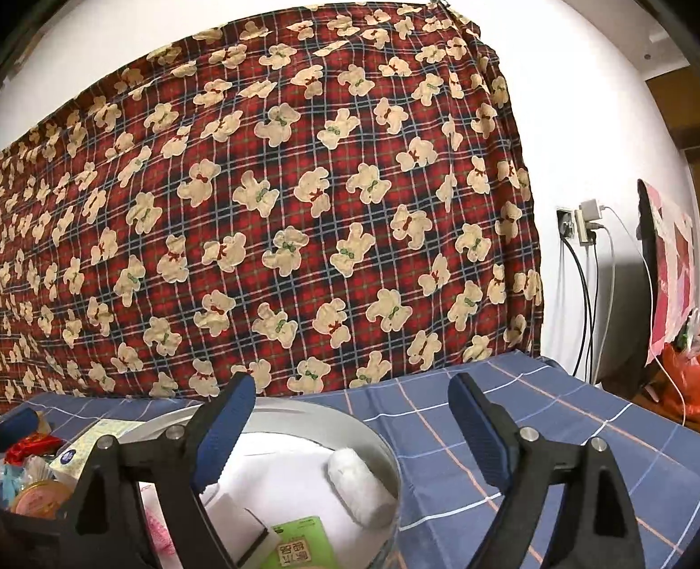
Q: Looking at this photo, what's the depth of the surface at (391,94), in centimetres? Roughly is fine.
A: 43
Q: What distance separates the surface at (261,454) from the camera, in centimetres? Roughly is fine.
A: 25
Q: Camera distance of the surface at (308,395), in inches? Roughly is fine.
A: 17
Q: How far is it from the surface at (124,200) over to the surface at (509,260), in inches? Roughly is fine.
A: 28
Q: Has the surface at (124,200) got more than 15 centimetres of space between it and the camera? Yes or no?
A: Yes.
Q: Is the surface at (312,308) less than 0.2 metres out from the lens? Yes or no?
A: No.
